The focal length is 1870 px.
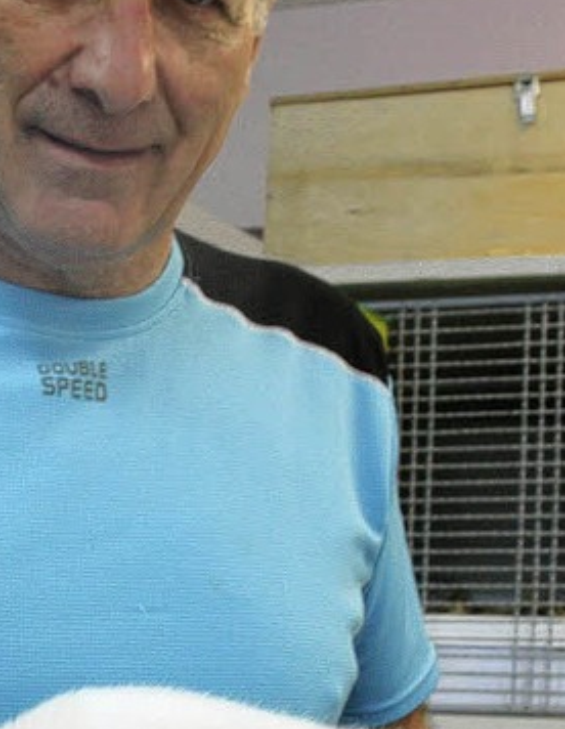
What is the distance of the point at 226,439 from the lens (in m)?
1.42

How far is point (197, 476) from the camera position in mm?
1381

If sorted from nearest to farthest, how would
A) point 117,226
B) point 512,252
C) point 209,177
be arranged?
1. point 117,226
2. point 512,252
3. point 209,177

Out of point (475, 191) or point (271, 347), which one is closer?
point (271, 347)

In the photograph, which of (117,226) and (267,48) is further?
(267,48)

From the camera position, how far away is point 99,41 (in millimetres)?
1268

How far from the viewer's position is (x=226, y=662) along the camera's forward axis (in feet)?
4.38

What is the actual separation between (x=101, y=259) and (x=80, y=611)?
0.25 m

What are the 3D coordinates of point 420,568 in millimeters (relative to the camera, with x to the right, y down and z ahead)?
(212, 311, 2851)

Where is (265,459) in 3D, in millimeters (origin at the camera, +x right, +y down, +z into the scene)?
(-13, 73, 1431)

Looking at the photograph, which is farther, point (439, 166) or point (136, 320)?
point (439, 166)

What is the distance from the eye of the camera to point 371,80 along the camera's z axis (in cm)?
411

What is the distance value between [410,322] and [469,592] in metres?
0.42

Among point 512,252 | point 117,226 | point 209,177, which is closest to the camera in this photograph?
point 117,226

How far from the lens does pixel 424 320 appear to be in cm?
285

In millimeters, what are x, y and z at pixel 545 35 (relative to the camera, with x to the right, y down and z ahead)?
(544, -677, 3968)

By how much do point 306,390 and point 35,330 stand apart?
0.84ft

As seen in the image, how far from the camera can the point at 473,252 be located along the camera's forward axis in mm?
2862

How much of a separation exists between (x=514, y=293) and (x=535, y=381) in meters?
0.15

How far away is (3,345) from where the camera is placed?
1.36 m

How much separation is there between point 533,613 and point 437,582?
22 centimetres

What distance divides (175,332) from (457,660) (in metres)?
1.36

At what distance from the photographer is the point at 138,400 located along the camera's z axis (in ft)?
4.56
